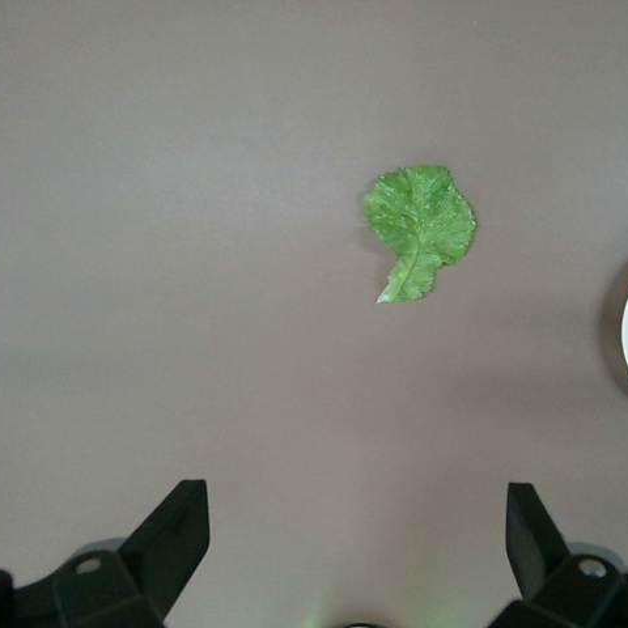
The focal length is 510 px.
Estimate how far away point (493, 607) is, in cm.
67.2
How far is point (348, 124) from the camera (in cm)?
58.3
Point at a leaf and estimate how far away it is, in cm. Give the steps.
Position in the image: (418, 212)
Opposite edges: (412, 166), (430, 288)
Apparent size = sqrt((430 - 412)^2 + (288 - 166)^2) = 123 px
Real size: about 14.2 cm
Depth = focal length * real size / apparent size = 510 * 14.2 / 123 = 58.9 cm
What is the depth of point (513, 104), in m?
0.570
